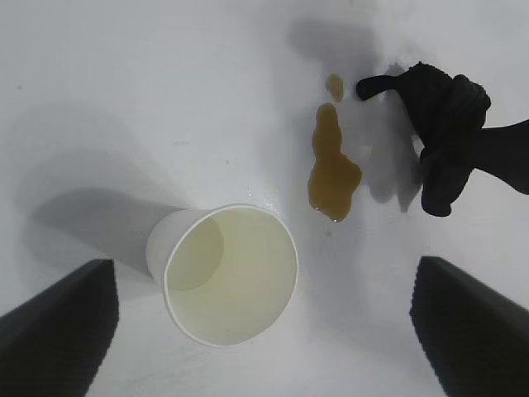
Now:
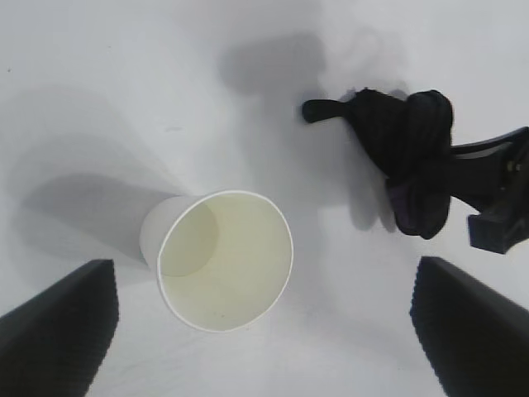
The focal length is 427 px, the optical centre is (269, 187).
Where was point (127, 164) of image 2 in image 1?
[134, 178]
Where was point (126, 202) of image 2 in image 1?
[133, 215]
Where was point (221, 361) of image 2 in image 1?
[226, 375]
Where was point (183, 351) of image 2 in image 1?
[188, 365]
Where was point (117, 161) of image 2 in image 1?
[124, 175]
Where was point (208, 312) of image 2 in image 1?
[214, 326]
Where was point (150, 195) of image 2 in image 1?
[157, 209]
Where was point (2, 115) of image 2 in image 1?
[12, 131]
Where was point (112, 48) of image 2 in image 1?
[121, 64]
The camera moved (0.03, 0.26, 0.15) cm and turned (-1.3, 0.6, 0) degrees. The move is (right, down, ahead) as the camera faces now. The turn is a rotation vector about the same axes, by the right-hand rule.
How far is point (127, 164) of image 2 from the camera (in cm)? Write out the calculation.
Match in image 1: (134, 178)
Lens distortion: small
Corrected for the turn = (134, 178) rotated by (1.3, -0.6, 0) degrees = (129, 168)
Shift in y = 168 - 164 = 4 px, too small to triangulate
Estimated depth ≈ 24.6 cm
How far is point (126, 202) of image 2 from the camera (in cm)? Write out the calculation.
Match in image 1: (133, 215)
Lens distortion: small
Corrected for the turn = (133, 215) rotated by (1.3, -0.6, 0) degrees = (128, 205)
Shift in y = 205 - 202 = 3 px, too small to triangulate
Estimated depth ≈ 24.7 cm
